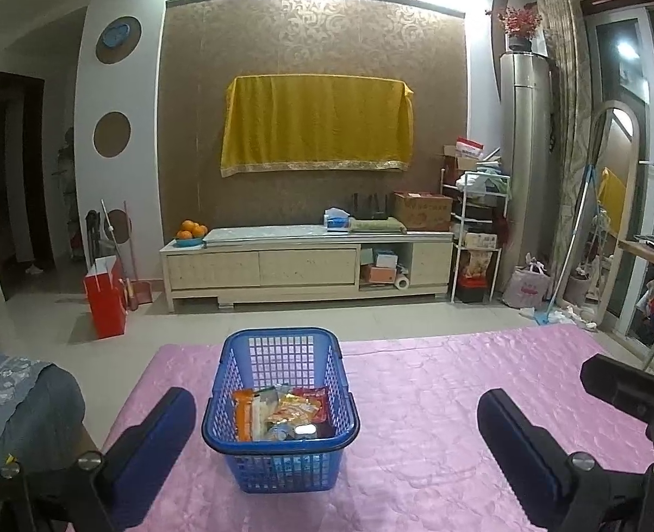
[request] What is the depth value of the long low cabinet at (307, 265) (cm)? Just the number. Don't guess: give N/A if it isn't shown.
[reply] 182
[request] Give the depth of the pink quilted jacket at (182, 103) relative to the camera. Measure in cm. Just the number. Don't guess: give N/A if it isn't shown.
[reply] N/A
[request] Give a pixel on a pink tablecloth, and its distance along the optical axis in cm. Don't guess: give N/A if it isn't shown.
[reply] (416, 415), 50 cm
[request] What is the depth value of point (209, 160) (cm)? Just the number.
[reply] 192
